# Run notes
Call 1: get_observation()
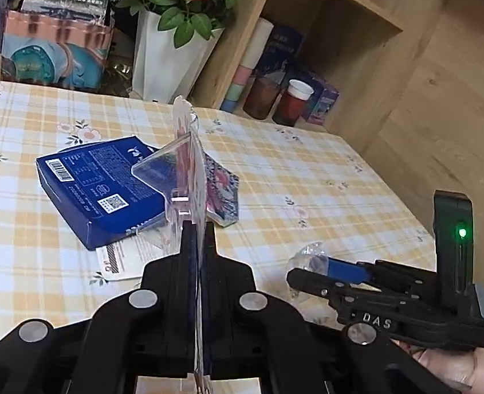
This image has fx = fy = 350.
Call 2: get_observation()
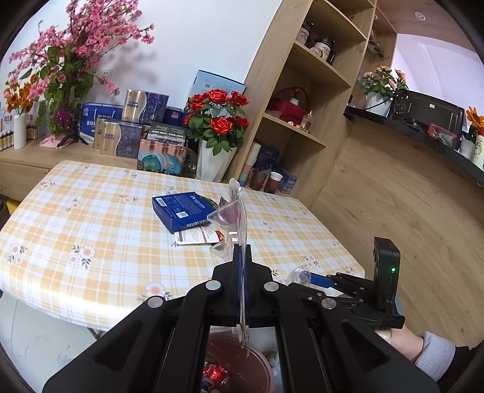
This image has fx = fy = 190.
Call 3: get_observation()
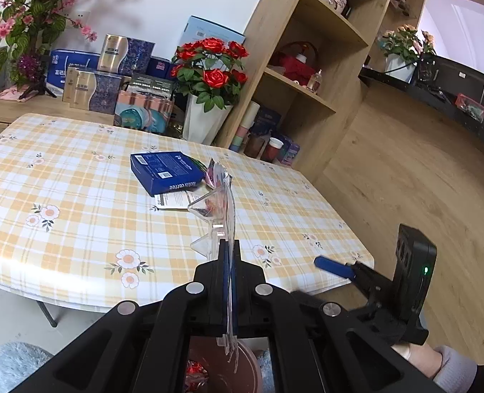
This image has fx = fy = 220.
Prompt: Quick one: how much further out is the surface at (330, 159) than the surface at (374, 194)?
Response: 23.6cm

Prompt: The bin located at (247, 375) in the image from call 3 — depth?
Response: 37.2cm

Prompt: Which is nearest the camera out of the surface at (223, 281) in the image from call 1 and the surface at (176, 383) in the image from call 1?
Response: The surface at (223, 281) in the image from call 1

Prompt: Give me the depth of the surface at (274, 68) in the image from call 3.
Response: 72.4cm

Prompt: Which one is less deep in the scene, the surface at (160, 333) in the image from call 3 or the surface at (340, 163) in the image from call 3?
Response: The surface at (160, 333) in the image from call 3

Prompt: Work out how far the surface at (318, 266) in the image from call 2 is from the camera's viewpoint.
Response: 53.8cm

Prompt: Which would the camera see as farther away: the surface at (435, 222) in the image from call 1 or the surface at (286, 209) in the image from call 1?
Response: The surface at (286, 209) in the image from call 1

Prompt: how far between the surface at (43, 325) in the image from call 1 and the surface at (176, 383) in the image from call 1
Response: 25.2cm

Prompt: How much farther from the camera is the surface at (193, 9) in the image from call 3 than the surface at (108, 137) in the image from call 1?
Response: 22.1cm

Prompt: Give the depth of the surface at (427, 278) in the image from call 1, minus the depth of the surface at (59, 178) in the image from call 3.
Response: -6.5cm

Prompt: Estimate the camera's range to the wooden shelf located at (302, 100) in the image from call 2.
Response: 97.7cm

